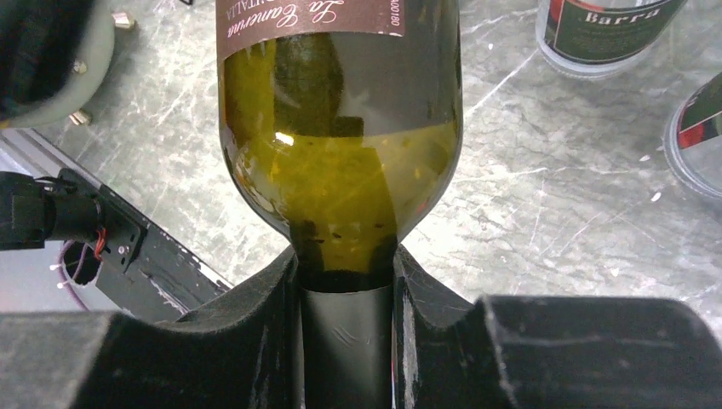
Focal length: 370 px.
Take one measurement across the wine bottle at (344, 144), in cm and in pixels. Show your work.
Real span ~ 7.0 cm
Endpoints: (223, 147), (461, 142)
Apparent span = sqrt((461 - 223)**2 + (147 - 142)**2) = 238 px
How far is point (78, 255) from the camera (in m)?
0.529
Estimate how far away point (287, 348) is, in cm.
10.0
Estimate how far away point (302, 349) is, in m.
0.119
